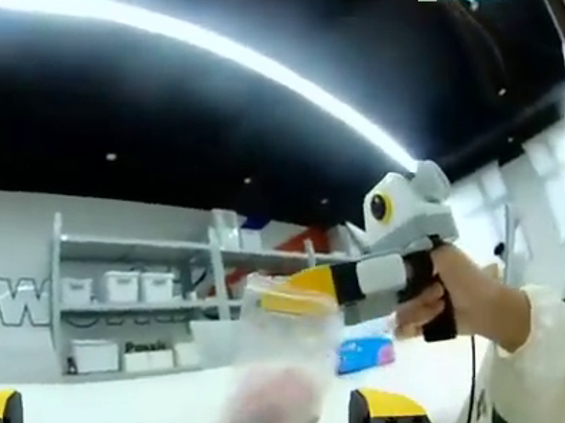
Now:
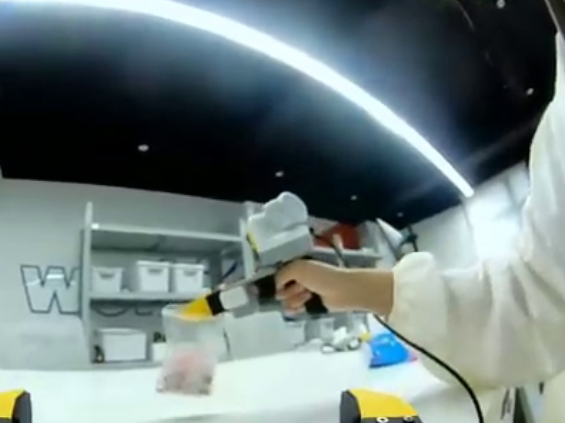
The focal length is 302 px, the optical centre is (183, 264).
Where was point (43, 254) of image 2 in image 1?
[13, 266]
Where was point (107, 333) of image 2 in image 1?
[79, 345]
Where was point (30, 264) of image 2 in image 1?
[1, 276]
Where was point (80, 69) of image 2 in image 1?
[49, 78]
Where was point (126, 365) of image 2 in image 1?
[98, 376]
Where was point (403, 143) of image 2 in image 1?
[372, 146]
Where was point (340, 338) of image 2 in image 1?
[312, 345]
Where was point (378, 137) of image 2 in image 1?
[348, 141]
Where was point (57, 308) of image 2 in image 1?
[29, 320]
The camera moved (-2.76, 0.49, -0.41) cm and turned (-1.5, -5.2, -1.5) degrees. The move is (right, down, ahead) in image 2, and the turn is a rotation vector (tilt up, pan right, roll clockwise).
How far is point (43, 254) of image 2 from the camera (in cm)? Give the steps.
Match in image 1: (13, 266)
Lens distortion: too large to triangulate
Depth ≈ 283.1 cm
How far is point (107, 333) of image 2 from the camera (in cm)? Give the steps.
Match in image 1: (79, 345)
Lens distortion: too large to triangulate
Depth ≈ 248.8 cm
